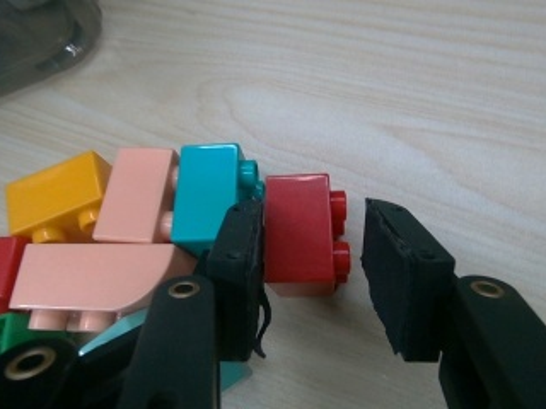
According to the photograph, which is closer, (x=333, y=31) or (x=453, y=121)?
(x=453, y=121)

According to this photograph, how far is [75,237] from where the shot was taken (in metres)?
0.126

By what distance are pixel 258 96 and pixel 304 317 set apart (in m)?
0.095

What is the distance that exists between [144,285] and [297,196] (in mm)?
50

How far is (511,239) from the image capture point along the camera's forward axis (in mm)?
125

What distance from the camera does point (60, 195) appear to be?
11.9 centimetres

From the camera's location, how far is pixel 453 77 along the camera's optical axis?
0.497 feet

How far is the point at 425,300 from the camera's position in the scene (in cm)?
7.1

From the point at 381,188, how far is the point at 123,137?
11.2cm

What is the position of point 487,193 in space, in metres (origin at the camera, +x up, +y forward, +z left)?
(0.004, 0.132, -0.078)

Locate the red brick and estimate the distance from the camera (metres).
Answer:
(302, 234), 0.090 metres

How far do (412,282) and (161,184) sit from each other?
0.259ft

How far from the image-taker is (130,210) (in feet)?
0.373

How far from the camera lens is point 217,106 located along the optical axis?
6.41 inches

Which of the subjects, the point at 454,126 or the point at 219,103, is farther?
the point at 219,103

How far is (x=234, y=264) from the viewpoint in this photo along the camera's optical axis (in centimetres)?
6.8

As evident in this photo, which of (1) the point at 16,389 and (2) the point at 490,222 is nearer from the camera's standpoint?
(1) the point at 16,389

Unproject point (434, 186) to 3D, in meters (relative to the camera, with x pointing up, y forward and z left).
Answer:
(0.007, 0.136, -0.060)
